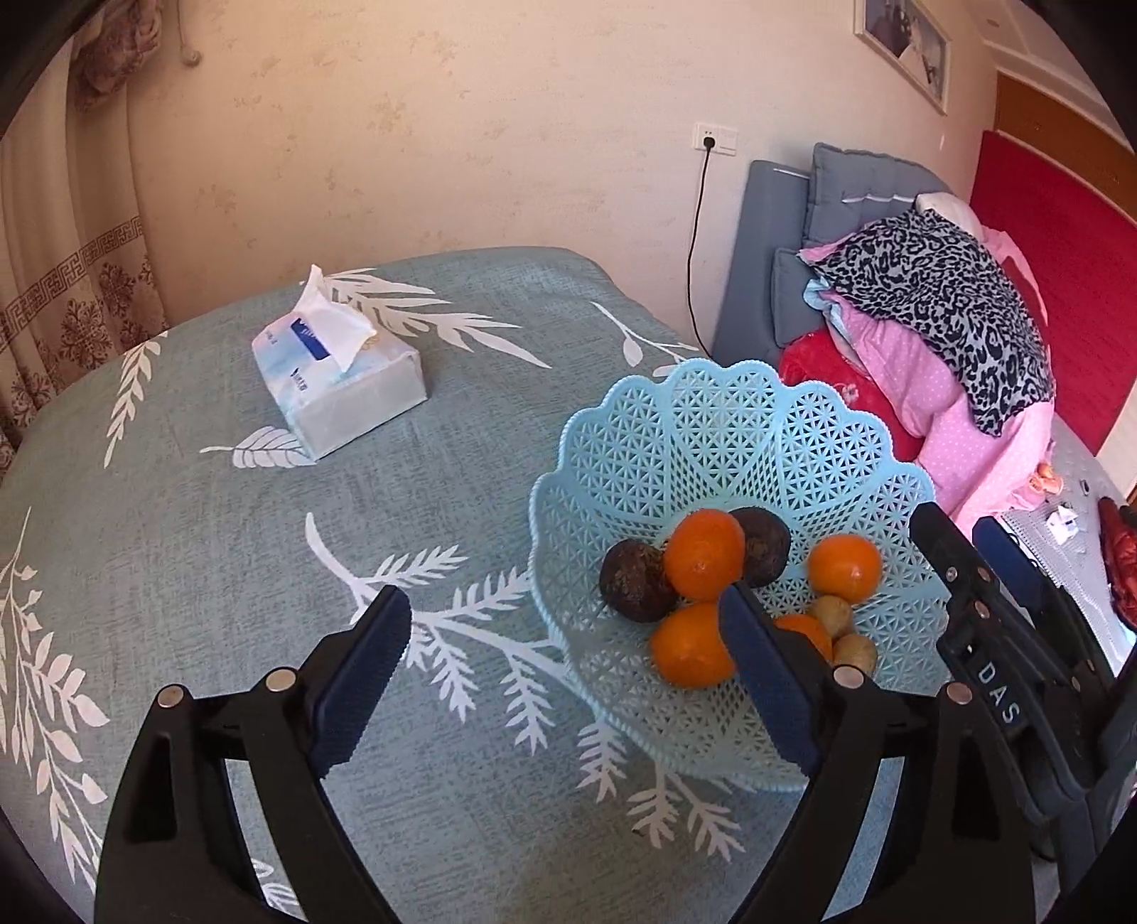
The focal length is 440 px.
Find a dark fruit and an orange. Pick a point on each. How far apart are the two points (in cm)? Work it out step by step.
Dark fruit: at (637, 588), depth ~ 17.8 cm
Orange: at (704, 553), depth ~ 16.6 cm
Gap across the image ~ 3.0 cm
Depth gap = 17.8 - 16.6 = 1.2 cm
Straight-line distance = sqrt(gap across the image**2 + depth gap**2) = sqrt(3.0**2 + 1.2**2) = 3.2 cm
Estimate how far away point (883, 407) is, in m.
0.98
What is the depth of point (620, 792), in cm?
14.2
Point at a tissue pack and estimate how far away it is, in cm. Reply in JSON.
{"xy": [337, 373], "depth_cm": 23.3}
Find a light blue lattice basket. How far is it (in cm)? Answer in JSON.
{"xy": [720, 438], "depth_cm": 24.4}
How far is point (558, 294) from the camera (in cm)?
40.3
